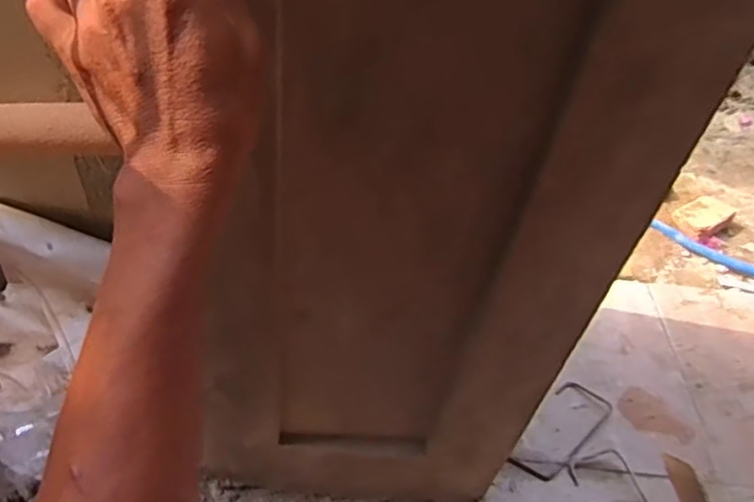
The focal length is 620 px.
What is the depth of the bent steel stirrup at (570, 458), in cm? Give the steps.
Edge pixels: (586, 387), (536, 478)
Actual span ≈ 15.2 cm
Span in the image = √((586 - 536)² + (478 - 387)²) = 104 px
Depth = focal length · actual span / span in the image = 620 · 15.2 / 104 = 90.6 cm
